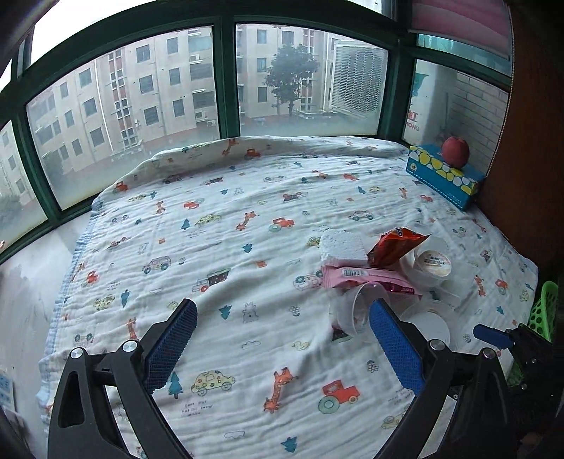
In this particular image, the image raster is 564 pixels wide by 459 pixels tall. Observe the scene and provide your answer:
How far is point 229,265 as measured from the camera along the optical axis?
30.9cm

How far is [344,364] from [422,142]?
3.511ft

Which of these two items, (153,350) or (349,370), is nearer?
(153,350)

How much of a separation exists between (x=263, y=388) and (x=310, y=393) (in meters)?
0.049

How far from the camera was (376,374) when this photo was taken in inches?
7.57

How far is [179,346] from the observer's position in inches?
3.37

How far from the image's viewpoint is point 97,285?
26.7 centimetres

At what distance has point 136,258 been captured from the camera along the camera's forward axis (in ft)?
1.026

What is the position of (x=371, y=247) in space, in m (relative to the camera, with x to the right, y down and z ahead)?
(0.147, 0.012, 0.335)

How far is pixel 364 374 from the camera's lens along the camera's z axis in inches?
7.65

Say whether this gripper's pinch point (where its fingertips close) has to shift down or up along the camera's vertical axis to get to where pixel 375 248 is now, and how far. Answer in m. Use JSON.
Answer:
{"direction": "up", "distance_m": 0.024}

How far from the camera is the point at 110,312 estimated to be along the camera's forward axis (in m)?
0.236

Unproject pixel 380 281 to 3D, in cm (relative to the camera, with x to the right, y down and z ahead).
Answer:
(11.3, 4.7, 22.7)

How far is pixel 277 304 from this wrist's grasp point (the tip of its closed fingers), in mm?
141

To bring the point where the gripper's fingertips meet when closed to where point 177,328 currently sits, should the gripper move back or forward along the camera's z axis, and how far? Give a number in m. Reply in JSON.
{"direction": "back", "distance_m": 0.045}

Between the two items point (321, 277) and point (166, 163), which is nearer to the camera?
point (321, 277)

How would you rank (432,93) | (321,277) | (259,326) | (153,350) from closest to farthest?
(153,350) → (259,326) → (321,277) → (432,93)

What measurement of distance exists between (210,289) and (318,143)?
0.522 m

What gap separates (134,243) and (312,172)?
1.399ft

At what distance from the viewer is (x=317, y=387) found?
18.8 cm

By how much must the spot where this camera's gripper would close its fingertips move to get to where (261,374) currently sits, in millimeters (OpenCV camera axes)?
(-22, 109, 70)

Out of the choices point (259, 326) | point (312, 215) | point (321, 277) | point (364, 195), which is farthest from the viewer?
point (364, 195)

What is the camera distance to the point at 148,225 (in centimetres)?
37.4

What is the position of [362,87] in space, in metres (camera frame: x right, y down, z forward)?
(0.287, -0.540, 0.588)

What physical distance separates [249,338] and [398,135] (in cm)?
90.2

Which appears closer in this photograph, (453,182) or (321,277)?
(321,277)

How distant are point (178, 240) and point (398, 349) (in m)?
0.357
